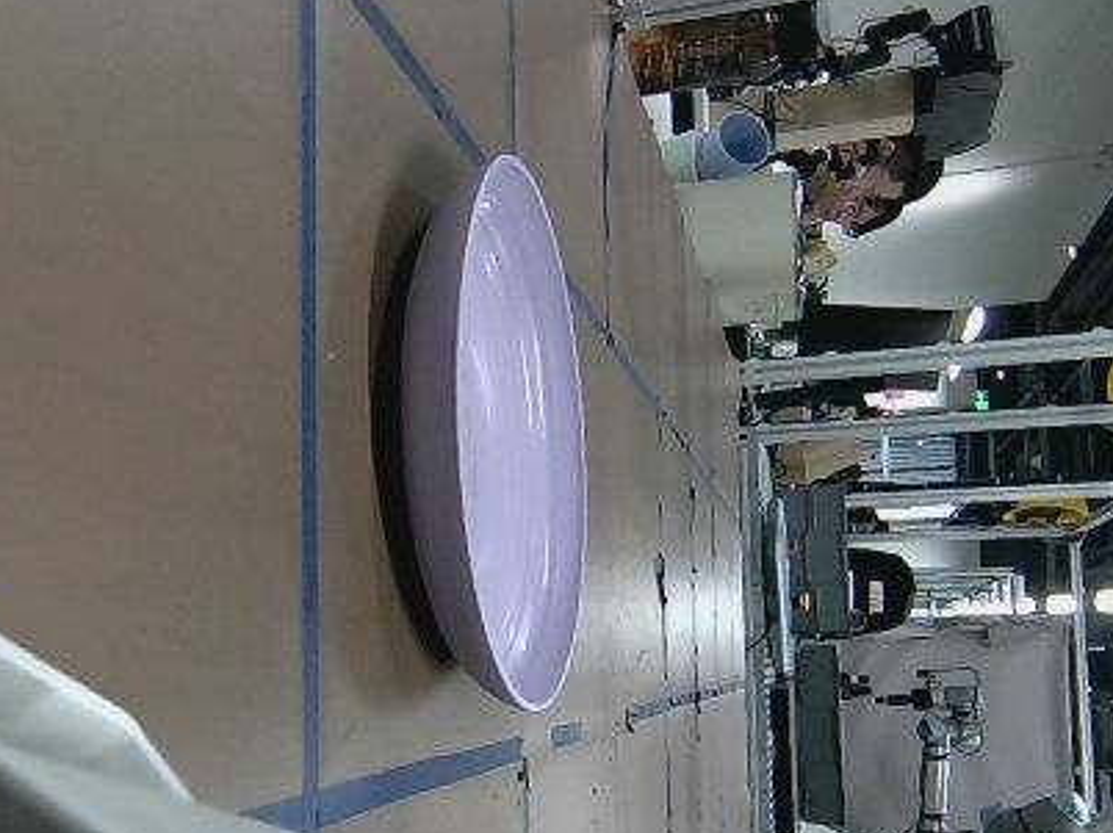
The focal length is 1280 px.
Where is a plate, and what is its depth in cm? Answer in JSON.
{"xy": [488, 366], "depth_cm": 49.7}
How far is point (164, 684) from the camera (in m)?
0.262
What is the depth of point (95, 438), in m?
0.242
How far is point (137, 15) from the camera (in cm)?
26.1
